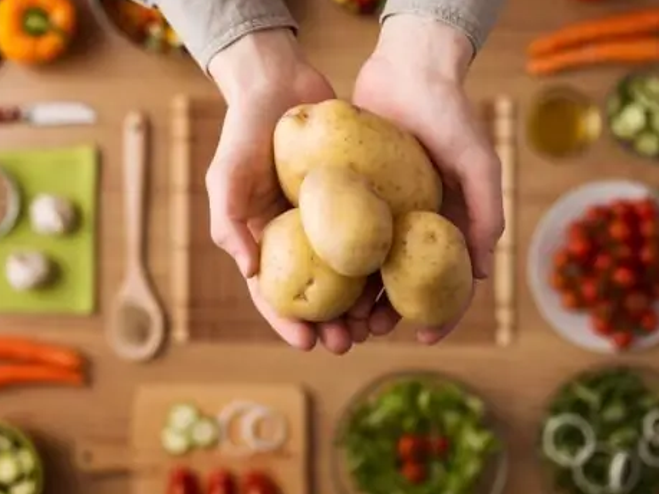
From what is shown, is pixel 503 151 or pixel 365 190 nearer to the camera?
pixel 365 190

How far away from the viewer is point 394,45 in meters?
0.85

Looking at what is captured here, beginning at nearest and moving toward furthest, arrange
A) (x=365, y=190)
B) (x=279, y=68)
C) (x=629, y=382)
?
1. (x=365, y=190)
2. (x=279, y=68)
3. (x=629, y=382)

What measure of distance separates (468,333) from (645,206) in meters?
0.31

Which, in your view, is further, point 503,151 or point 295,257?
point 503,151

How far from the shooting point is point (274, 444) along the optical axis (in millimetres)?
1500

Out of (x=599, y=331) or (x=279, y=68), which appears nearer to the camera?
(x=279, y=68)

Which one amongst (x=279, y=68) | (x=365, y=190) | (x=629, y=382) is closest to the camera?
(x=365, y=190)

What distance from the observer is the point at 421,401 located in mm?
1444

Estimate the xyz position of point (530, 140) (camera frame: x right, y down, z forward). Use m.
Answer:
(0.29, -0.16, 1.45)

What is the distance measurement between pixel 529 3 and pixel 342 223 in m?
0.91

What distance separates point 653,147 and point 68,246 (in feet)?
2.91

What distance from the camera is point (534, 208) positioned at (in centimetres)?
146

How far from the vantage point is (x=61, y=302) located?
1558 millimetres

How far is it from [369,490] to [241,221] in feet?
2.70

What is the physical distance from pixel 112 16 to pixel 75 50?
9 centimetres

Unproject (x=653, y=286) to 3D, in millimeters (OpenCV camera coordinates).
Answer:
(469, 57, 1430)

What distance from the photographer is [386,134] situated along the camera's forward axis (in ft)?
2.44

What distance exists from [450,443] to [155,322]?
48 cm

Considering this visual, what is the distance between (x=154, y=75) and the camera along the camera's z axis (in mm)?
1528

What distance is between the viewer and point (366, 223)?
0.67 m

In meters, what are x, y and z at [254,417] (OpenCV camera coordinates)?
(-0.11, 0.26, 1.50)

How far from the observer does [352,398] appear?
150cm
